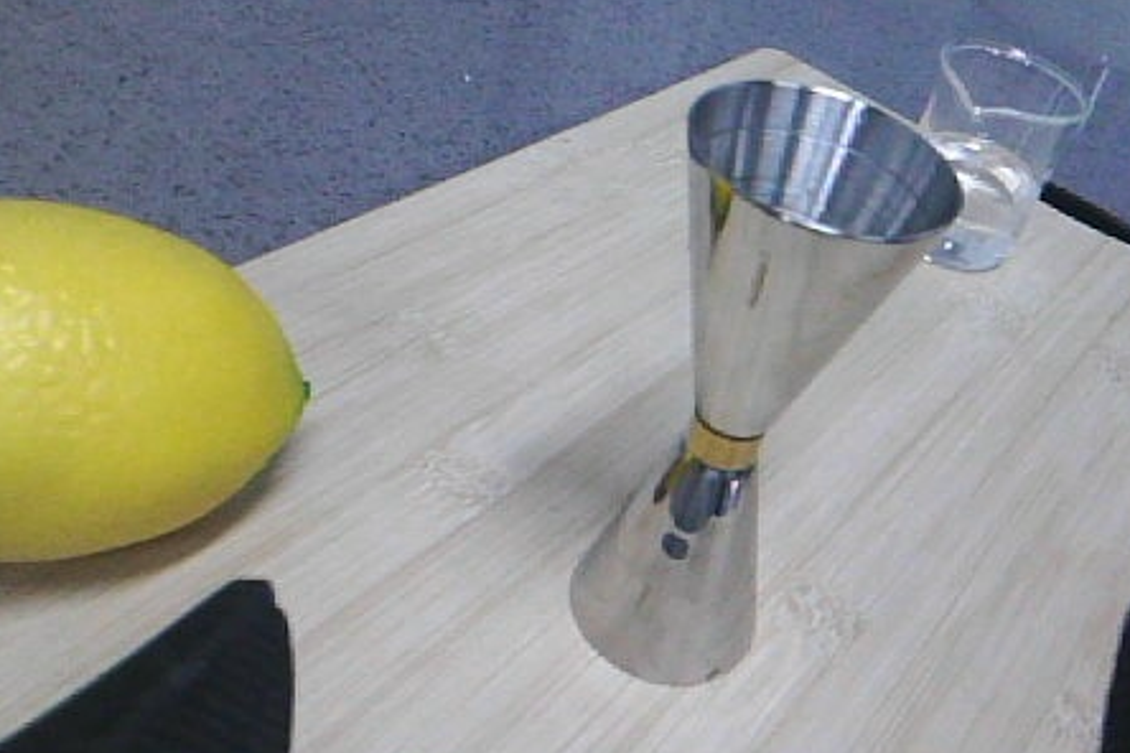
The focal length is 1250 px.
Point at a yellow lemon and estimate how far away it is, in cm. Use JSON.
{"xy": [95, 382], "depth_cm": 20.9}
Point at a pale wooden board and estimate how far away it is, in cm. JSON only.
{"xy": [1057, 436], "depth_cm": 35.8}
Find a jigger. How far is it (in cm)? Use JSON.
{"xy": [820, 194], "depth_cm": 22.4}
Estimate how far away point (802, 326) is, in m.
0.204
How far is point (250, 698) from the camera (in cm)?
10.5
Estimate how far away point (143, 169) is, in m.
0.375
